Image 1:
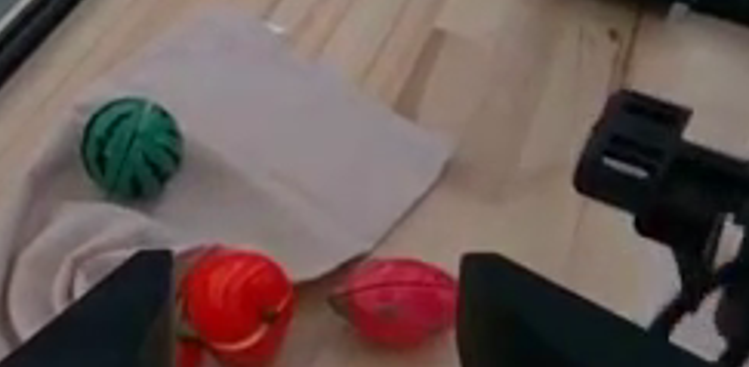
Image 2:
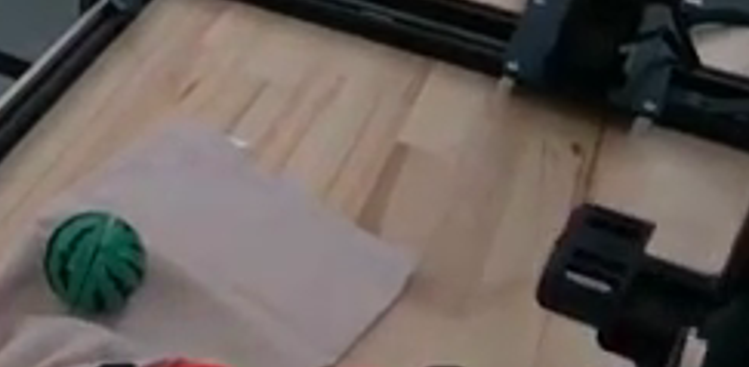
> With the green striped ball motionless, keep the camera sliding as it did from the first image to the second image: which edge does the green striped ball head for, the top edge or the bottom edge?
the bottom edge
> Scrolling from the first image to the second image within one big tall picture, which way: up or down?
up
